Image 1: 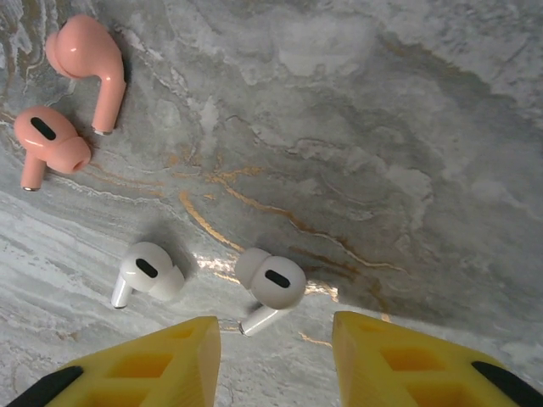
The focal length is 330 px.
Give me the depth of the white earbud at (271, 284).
9.4 cm.

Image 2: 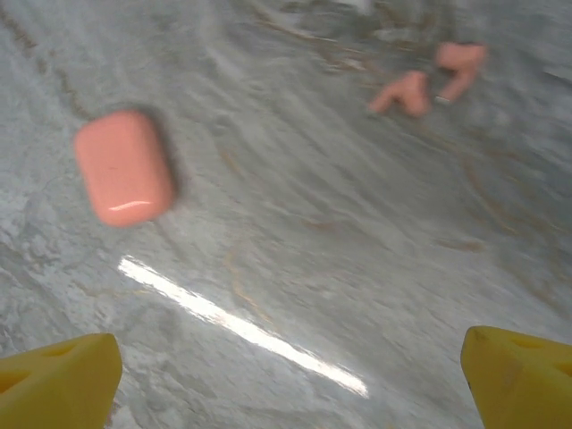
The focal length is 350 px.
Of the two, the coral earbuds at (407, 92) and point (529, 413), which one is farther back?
The coral earbuds at (407, 92).

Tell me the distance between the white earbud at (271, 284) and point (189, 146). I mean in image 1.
4.9 cm.

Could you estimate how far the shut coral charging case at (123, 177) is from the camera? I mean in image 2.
18.1 cm.

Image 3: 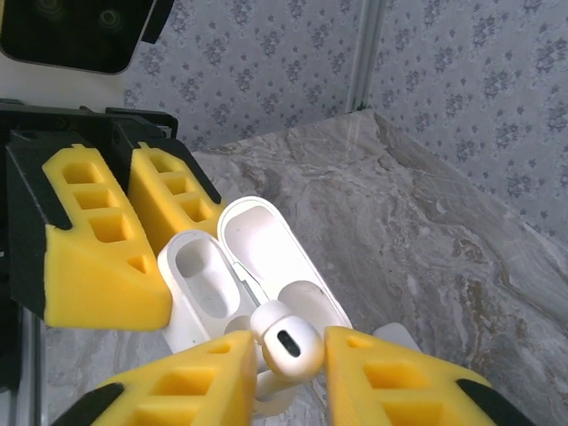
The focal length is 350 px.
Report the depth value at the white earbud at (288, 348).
8.5 cm.

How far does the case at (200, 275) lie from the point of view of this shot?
10.8 cm.

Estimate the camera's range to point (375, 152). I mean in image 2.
19.2 cm.

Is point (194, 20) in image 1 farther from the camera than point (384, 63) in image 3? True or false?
False.

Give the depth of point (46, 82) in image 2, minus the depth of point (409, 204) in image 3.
-39.1 cm.

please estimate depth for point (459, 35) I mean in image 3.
59.6 cm.

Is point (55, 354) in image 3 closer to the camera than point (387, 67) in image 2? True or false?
False.

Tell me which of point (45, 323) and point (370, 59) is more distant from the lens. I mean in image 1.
Point (45, 323).

